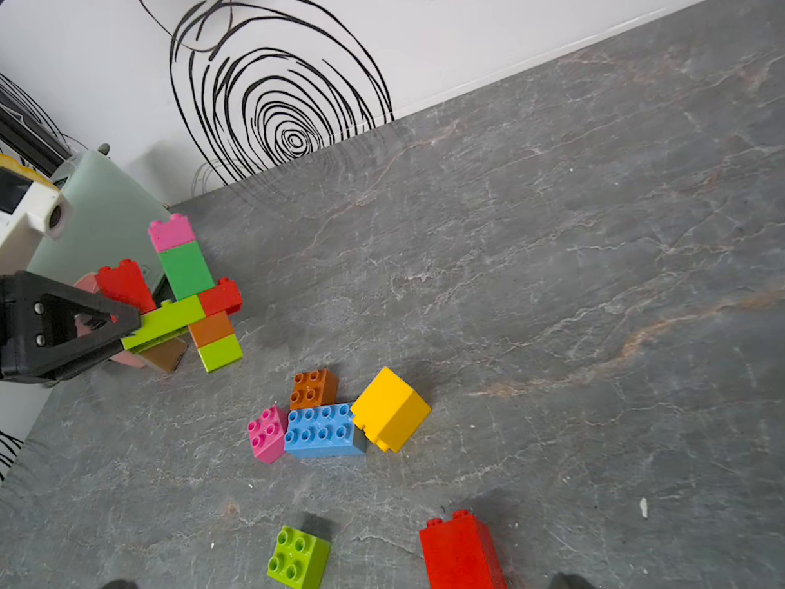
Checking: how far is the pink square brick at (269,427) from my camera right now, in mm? Somewhere near 353 mm.
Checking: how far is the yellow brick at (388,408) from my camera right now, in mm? Somewhere near 289 mm.
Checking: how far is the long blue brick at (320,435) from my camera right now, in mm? Somewhere near 321 mm.
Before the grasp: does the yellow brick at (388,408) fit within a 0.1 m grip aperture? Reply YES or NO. YES
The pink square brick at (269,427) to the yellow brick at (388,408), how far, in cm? 11.4 cm or so.
